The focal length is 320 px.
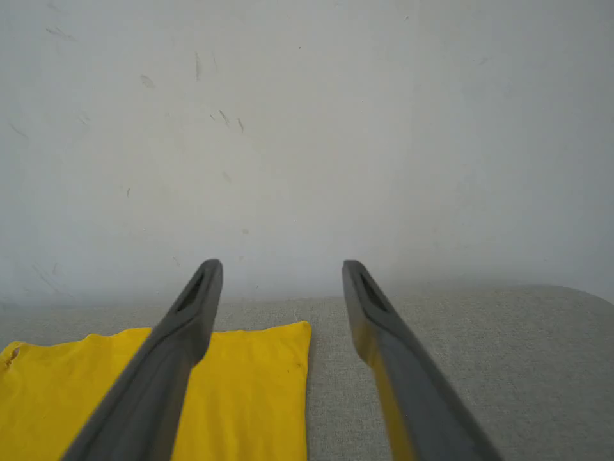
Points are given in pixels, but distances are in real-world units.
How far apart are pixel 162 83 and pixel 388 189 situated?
0.971 ft

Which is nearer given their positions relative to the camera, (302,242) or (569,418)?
(569,418)

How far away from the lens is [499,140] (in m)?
0.373

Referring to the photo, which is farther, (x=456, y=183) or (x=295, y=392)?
(x=456, y=183)

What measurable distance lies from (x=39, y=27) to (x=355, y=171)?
1.269 ft

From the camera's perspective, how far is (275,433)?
0.246 m

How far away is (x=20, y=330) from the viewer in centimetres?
38.3

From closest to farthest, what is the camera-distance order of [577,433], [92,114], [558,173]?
[577,433]
[92,114]
[558,173]

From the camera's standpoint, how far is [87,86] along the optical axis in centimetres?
34.1

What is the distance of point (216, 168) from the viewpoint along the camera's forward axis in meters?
0.397

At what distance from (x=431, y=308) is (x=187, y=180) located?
0.338 m

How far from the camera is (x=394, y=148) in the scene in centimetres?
38.0

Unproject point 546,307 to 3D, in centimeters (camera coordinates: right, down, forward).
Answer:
(26.6, 8.6, 36.3)

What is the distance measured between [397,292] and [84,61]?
0.515 m

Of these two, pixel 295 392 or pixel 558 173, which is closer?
pixel 295 392

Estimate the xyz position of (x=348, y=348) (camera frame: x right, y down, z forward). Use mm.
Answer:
(40, 118, 318)

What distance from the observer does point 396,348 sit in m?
0.076

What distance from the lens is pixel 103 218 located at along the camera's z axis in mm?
443

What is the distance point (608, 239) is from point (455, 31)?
366mm

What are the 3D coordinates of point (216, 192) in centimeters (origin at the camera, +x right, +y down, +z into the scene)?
(-12.2, -5.1, 41.6)

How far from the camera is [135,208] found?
1.416ft

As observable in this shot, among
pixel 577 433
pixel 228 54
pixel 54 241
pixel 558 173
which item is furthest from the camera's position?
pixel 54 241

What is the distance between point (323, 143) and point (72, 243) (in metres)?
0.421
